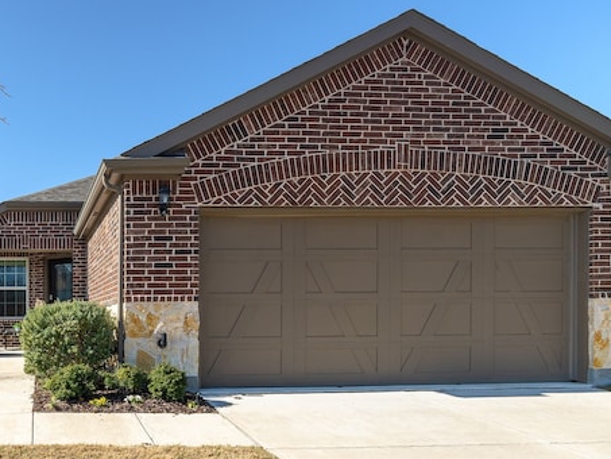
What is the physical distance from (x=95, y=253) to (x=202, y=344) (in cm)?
669

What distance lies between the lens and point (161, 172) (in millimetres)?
11885

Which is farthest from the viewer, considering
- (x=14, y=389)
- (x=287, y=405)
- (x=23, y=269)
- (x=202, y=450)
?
(x=23, y=269)

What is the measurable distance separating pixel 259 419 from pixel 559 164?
5939 mm

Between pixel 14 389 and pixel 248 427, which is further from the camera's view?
pixel 14 389

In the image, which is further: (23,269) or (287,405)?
(23,269)

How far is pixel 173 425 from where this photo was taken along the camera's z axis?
31.7 feet

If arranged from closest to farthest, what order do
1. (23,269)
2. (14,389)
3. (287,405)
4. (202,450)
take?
(202,450) → (287,405) → (14,389) → (23,269)

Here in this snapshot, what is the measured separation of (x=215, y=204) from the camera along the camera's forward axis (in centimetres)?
1225

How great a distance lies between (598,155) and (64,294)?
15681 mm

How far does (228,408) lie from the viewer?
35.8 feet

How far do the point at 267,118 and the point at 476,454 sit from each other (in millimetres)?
5795

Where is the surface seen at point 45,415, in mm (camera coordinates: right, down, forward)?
(-2946, 2098, 10256)

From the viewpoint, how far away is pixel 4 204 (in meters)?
21.6

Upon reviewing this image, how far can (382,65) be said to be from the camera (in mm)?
12753

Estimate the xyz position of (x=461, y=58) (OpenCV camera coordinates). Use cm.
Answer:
(224, -245, 1283)

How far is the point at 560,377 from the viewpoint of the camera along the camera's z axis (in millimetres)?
13313

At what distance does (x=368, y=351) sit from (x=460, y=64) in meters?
4.33

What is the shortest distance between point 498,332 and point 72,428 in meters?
6.42

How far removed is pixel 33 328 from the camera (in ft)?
40.6

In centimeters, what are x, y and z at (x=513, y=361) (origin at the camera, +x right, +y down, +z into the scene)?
(304, 192, 1317)

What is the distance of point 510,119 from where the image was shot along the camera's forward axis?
42.5 ft

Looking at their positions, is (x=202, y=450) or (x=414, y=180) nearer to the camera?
(x=202, y=450)
